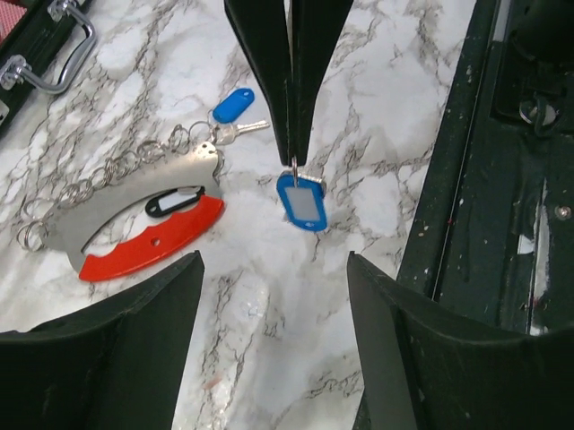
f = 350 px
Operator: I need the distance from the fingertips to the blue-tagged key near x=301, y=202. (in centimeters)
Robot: 4.3
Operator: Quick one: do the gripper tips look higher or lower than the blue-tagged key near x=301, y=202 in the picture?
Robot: lower
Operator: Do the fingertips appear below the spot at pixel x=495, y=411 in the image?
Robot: no
